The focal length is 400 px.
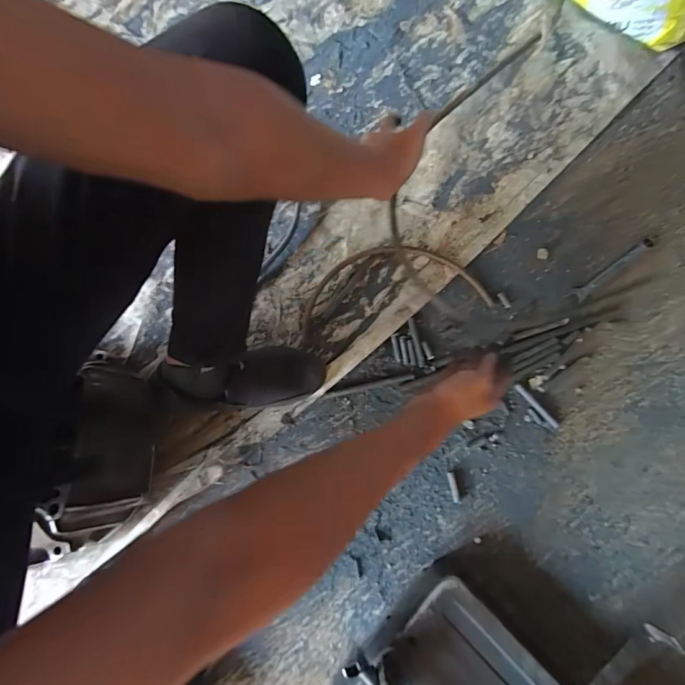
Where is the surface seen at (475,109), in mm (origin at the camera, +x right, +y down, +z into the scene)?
(266, -465, 798)

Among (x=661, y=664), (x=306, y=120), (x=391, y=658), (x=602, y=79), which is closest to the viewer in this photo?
(x=306, y=120)

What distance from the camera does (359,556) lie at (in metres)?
0.62

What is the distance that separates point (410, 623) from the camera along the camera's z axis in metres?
0.54

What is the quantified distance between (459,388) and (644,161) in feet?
2.27

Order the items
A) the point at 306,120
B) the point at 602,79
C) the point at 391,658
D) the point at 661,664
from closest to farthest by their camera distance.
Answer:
the point at 306,120, the point at 391,658, the point at 661,664, the point at 602,79

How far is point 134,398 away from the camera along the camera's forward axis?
0.60 m

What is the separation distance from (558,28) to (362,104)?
1.453 feet

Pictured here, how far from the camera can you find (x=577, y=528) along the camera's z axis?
625mm

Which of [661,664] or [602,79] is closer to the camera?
[661,664]

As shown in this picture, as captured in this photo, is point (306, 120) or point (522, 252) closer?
point (306, 120)

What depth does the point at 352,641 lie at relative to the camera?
594 millimetres

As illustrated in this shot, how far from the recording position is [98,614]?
0.21 metres

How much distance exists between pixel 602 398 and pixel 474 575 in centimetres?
35.8

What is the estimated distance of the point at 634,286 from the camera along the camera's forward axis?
0.71m

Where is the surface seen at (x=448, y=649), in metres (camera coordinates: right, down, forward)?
(0.138, 0.402, 0.523)

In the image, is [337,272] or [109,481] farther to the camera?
[337,272]

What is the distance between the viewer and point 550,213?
2.465 feet

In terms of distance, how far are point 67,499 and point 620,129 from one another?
3.612ft

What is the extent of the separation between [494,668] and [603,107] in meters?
0.98

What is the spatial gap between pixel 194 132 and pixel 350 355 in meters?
0.47

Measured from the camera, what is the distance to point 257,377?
25.25 inches

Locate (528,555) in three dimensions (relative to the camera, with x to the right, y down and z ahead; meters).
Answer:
(0.287, 0.329, 0.617)
